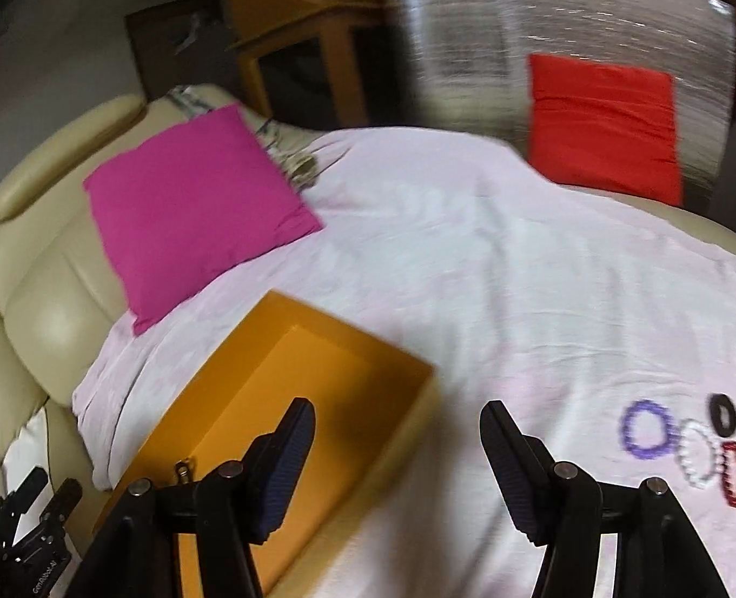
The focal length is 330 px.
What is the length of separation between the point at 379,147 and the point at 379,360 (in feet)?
1.68

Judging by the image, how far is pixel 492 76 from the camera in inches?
29.74

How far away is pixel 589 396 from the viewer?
238 mm

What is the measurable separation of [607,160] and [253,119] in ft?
2.96

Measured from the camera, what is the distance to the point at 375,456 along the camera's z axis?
0.832 ft

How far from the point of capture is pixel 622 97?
0.51 m

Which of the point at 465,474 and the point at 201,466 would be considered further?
the point at 201,466

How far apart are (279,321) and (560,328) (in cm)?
30.1

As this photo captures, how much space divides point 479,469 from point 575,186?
0.65 m

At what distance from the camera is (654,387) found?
0.22 m

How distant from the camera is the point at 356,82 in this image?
79.6 cm

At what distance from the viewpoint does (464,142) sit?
1.958ft

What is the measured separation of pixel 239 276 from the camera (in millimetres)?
523

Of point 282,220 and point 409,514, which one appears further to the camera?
point 282,220

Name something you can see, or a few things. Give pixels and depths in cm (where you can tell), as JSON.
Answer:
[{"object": "red cushion", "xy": [602, 125], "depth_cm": 54.8}, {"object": "pale pink blanket", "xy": [475, 282], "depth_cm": 38.3}, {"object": "purple bead bracelet", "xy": [645, 431]}, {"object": "black ring", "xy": [722, 413]}, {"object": "magenta cushion", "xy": [193, 206], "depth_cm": 50.1}, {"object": "dark red bead bracelet", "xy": [735, 474]}]

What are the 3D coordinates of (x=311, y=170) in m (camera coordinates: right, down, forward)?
(-0.116, -0.260, 0.634)

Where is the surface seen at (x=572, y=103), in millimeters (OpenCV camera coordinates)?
(478, -484, 589)

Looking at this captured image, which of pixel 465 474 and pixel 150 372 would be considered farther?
pixel 150 372
